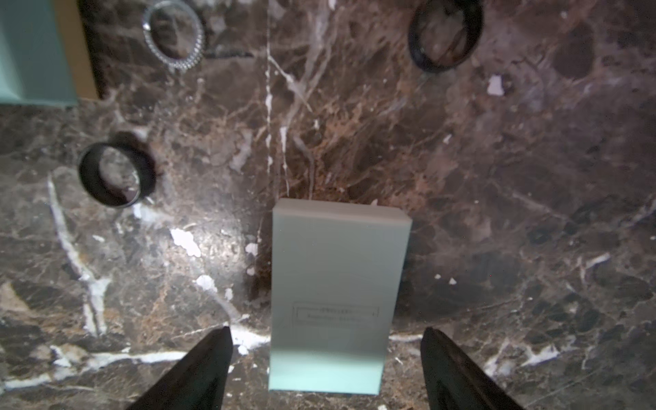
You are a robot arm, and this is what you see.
| side shift to align with the mint-green lid | 0.4 centimetres right |
| the mint-green lid forward offset from the gripper tips along the approach axis | 0.6 centimetres |
